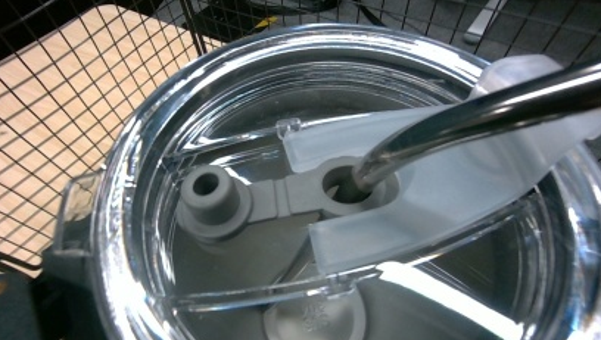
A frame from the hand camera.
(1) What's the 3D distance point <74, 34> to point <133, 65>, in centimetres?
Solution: They're about 11.0 centimetres apart.
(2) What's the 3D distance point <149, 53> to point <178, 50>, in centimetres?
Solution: They're about 3.6 centimetres apart.
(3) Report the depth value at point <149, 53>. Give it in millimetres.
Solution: 383 millimetres.
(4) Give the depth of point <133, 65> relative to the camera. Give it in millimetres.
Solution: About 378 millimetres.
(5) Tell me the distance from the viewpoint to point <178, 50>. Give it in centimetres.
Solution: Estimated at 38.4 centimetres.
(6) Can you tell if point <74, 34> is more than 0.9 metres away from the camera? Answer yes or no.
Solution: no
